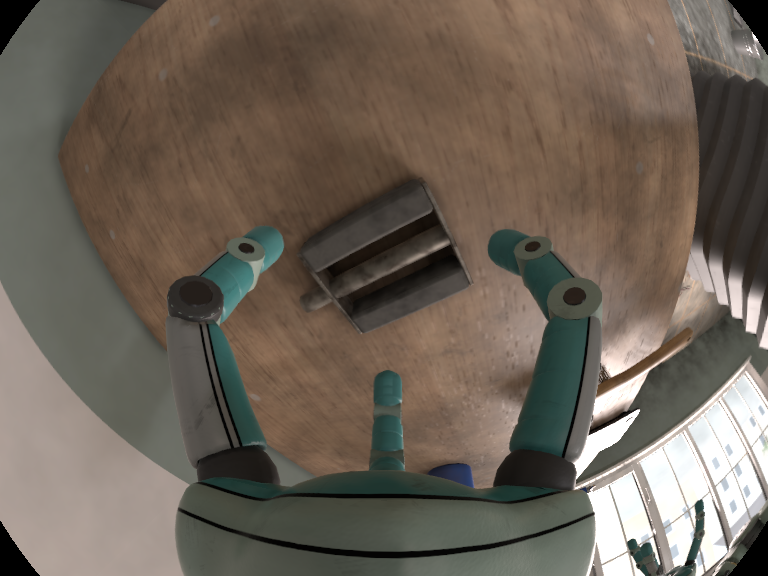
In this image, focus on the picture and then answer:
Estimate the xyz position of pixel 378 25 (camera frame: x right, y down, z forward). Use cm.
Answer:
(-0.3, -14.5, 10.0)

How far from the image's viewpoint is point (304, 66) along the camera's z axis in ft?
0.370

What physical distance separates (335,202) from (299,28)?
4.52 inches

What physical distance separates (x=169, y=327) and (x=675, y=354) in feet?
12.026

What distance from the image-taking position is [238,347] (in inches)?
9.00

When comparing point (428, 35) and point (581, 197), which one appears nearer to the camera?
point (428, 35)

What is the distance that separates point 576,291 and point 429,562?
0.075 m

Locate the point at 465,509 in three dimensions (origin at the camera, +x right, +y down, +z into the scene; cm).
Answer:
(0.9, 2.5, 2.3)

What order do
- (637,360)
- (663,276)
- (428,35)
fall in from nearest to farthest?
(428,35) < (663,276) < (637,360)

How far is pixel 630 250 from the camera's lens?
16.7cm

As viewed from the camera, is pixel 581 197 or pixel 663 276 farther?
pixel 663 276

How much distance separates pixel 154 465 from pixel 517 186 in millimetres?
412

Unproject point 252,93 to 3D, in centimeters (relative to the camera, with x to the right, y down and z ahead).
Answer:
(-7.9, -11.6, 11.9)

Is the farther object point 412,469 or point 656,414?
point 656,414

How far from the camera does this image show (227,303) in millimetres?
76

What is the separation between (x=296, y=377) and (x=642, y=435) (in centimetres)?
288.1

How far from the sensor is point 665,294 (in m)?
0.191

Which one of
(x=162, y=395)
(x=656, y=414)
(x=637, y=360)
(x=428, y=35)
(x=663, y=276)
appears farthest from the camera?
(x=656, y=414)

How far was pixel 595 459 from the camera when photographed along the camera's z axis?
1459 millimetres

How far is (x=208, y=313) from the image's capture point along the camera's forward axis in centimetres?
6.3

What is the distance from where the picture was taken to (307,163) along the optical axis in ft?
0.476

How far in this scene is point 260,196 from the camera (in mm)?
155

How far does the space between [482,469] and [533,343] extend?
33.8cm
